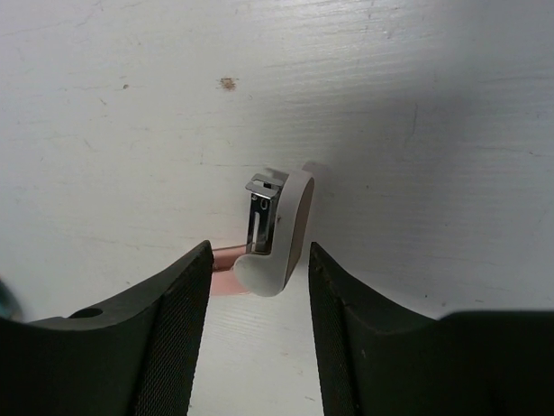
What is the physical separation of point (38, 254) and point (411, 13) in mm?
323

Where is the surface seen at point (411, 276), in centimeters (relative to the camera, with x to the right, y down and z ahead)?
(6.4, 3.2, 16.7)

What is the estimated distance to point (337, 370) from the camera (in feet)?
0.269

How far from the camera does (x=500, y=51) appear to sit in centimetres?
10.8

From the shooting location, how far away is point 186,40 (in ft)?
0.469

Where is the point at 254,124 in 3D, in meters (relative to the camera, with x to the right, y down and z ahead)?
(-0.010, -0.036, 0.153)

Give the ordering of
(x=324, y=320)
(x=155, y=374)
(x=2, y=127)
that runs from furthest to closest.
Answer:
(x=2, y=127) → (x=324, y=320) → (x=155, y=374)

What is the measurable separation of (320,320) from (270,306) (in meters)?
0.111

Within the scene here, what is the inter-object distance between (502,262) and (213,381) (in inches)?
10.00

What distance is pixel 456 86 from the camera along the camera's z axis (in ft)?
0.385

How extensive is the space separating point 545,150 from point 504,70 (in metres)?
0.031

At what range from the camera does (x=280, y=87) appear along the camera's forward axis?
0.458ft

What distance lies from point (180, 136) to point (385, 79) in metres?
0.098

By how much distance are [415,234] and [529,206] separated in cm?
4.2

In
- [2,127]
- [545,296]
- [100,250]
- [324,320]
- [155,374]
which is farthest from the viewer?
[100,250]

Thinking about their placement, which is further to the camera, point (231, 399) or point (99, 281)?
point (231, 399)

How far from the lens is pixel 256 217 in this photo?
0.507ft

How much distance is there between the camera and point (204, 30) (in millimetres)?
138

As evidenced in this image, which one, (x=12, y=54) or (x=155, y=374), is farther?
(x=12, y=54)

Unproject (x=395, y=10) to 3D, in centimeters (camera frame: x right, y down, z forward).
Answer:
(3.8, -6.3, 11.2)

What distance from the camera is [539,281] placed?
14.4 cm

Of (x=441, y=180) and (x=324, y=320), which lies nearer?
(x=324, y=320)

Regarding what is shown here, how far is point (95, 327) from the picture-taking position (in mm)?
60
